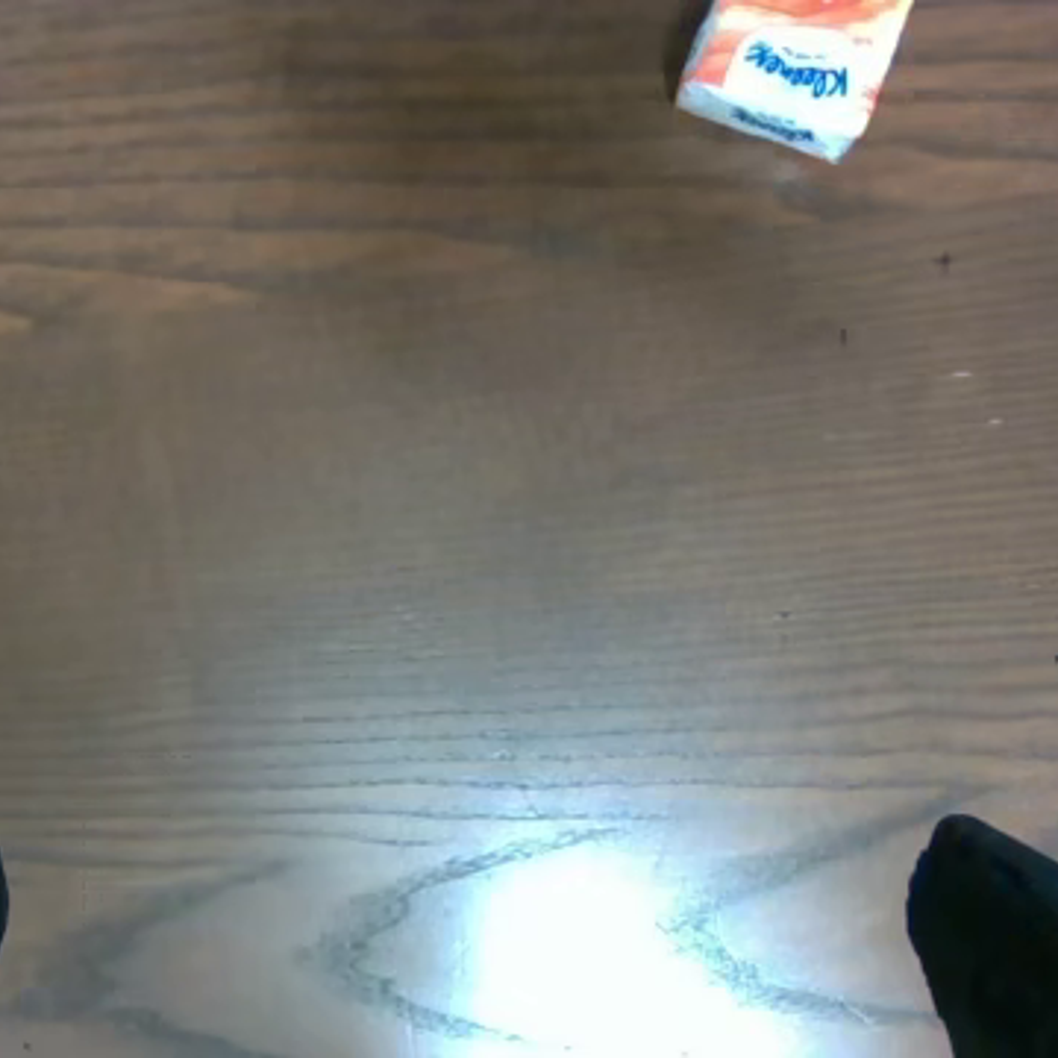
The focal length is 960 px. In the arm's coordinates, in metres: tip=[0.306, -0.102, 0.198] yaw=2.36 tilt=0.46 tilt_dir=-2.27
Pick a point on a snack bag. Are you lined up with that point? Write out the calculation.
Snack bag: at (786, 69)
Going straight down, the gripper lands at: (473, 638)
Gap right in the picture: about 0.086 m
Gap up in the picture: about 0.164 m
Picture right, in the arm's axes = (cos(yaw), sin(yaw)) = (cos(2.36), sin(2.36)) = (-0.710, 0.704)
Picture up, in the arm's axes = (-sin(yaw), cos(yaw)) = (-0.704, -0.710)
Move = gap right * picture right + gap up * picture up = 0.086 * (-0.710, 0.704) + 0.164 * (-0.704, -0.710) = (-0.177, -0.056) m
Goal = tip + move = (0.306, -0.102) + (-0.177, -0.056) = (0.129, -0.158) m
Distance to move = sqrt((-0.177)^2 + (-0.056)^2) = 0.186 m
Lined up (within 0.02 m)? 0.186 >= 0.02, so no
